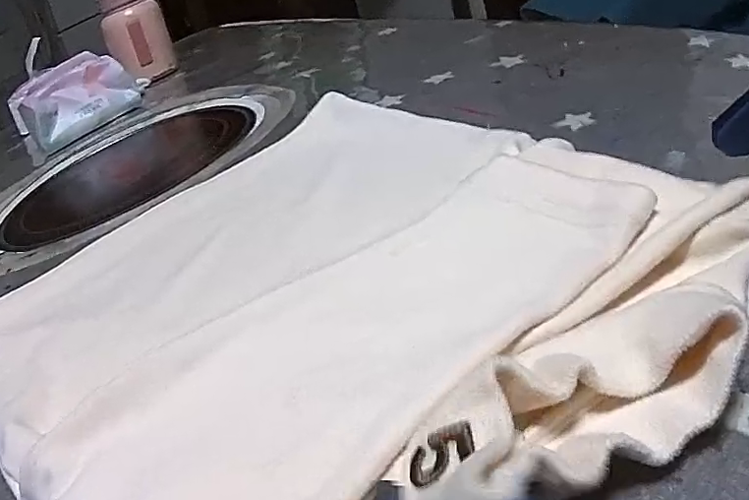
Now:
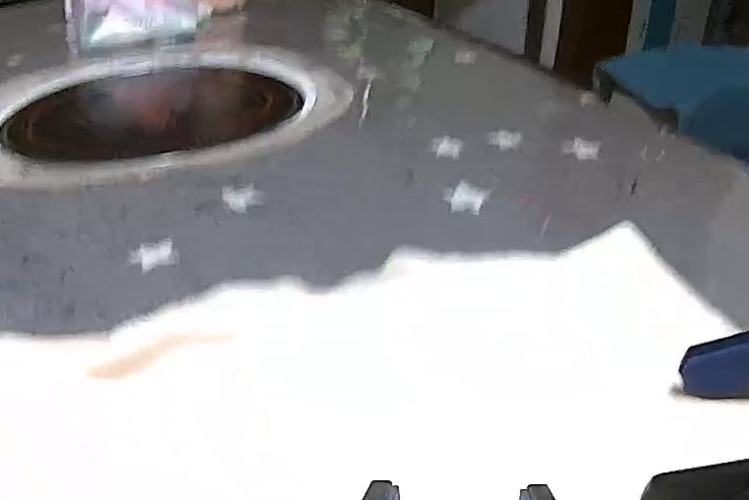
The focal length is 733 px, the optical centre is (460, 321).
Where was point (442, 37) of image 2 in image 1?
[366, 23]
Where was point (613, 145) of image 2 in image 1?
[537, 47]
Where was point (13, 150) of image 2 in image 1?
[12, 246]
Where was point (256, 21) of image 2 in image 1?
[192, 72]
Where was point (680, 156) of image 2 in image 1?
[599, 36]
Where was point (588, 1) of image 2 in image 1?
out of view
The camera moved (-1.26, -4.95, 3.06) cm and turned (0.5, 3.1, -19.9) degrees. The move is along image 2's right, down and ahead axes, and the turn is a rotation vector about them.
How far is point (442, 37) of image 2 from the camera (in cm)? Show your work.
Match in image 1: (366, 23)
Lens distortion: too large to triangulate
Estimated depth ≈ 72.5 cm
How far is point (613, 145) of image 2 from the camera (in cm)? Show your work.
Match in image 1: (537, 47)
Lens distortion: too large to triangulate
Estimated depth ≈ 49.7 cm
